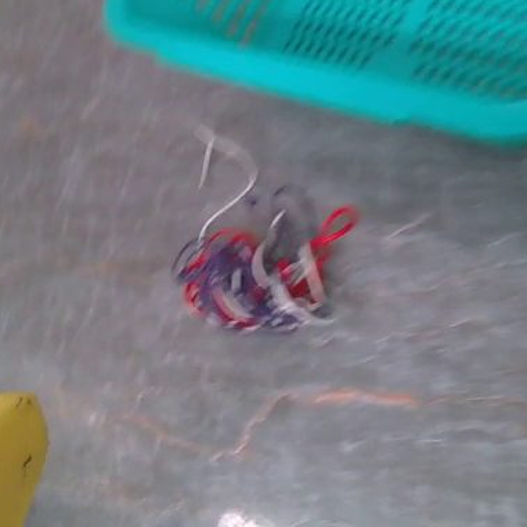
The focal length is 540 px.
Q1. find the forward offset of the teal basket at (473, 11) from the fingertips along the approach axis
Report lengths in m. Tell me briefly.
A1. Still 0.270 meters.

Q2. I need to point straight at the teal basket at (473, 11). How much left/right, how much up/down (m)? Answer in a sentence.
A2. The offset is 0.099 meters right and 0.041 meters up.

